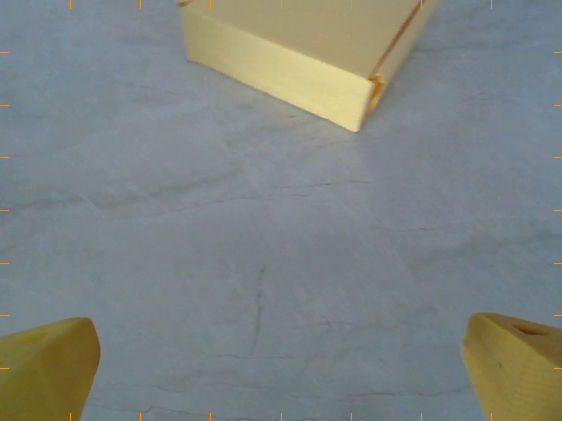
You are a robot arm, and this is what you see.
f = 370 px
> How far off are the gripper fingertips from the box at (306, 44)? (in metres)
0.195m
